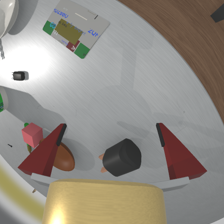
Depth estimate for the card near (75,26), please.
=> 11.5cm.
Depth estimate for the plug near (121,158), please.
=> 13.0cm.
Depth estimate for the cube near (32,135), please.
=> 17.4cm.
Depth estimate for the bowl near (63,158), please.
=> 21.1cm.
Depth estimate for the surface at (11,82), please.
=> 17.5cm.
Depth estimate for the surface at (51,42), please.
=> 12.9cm.
